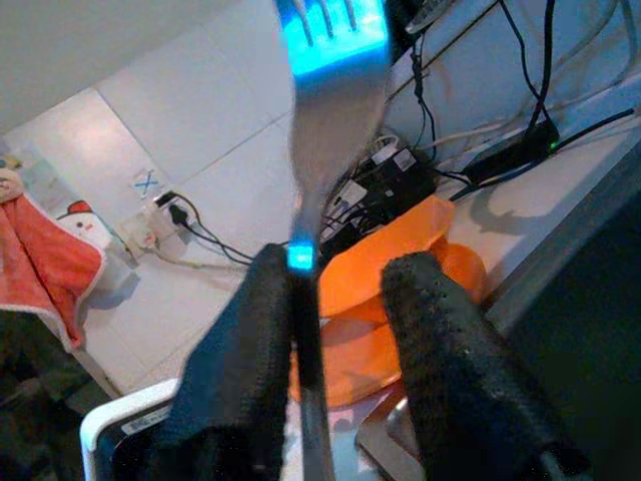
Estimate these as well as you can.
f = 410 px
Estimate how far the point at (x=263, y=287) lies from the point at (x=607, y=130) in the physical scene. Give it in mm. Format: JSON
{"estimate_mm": 539}
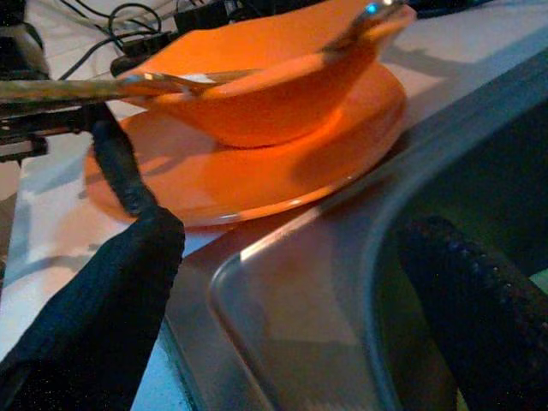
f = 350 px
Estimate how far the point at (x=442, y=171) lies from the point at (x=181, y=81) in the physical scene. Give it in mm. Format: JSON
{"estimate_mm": 143}
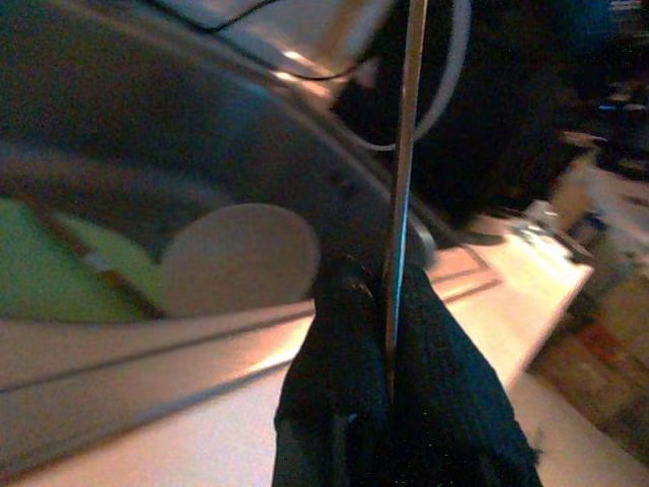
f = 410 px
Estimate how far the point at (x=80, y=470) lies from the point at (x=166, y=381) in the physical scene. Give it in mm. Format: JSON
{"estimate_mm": 35}
